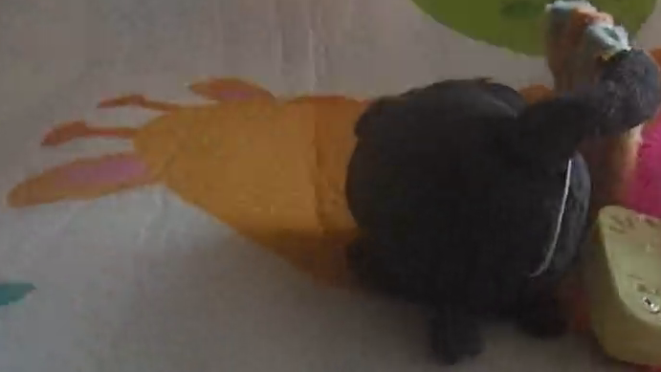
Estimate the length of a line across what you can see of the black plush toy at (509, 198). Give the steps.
True span: about 8.0 cm
Edges: (490, 81), (531, 333)
Span in pixels = sqrt((531 - 490)^2 + (333 - 81)^2) = 255 px
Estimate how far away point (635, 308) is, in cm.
20.0
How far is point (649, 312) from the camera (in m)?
0.201
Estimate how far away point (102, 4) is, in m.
0.426
